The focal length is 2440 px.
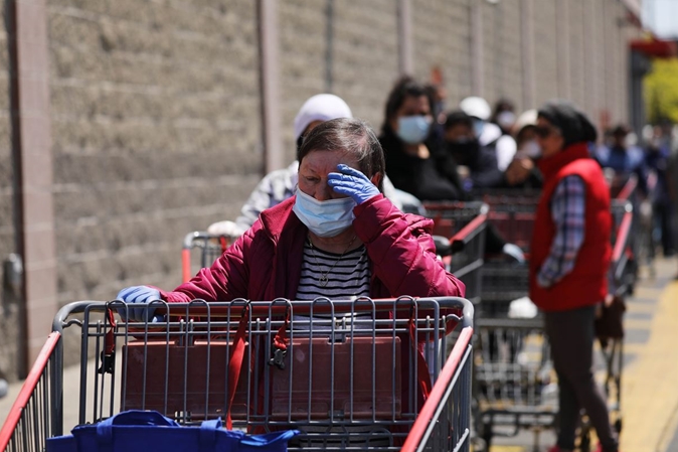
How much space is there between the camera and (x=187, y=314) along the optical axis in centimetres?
644

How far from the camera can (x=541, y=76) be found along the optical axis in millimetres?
54531

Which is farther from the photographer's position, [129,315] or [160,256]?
[160,256]

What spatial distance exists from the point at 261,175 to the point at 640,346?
420 cm

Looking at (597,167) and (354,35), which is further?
(354,35)

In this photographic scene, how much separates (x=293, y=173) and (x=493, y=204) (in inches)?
195

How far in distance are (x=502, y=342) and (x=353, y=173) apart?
8.80 m

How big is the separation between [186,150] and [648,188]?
58.1 ft

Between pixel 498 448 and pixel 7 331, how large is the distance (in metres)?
3.22

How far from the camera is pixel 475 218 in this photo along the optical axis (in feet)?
40.7

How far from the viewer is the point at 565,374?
12367 millimetres

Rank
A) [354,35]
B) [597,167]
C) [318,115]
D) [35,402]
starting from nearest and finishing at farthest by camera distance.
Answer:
[35,402] < [318,115] < [597,167] < [354,35]

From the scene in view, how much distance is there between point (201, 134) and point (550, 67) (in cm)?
3746

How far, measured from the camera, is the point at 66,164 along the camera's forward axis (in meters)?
16.2

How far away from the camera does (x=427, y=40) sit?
116 ft

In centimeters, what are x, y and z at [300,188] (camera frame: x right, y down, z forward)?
(-11, -11, 704)

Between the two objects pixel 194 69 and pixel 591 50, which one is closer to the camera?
pixel 194 69

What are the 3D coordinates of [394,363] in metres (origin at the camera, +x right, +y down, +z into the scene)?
(0.15, 0.36, 6.40)

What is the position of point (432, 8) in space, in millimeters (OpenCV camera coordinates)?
(1375, -3211, 36094)

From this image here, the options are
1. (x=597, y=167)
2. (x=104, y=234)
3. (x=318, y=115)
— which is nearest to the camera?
(x=318, y=115)

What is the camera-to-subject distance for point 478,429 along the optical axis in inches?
501

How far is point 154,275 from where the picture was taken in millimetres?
18781

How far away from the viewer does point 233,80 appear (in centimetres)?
2162
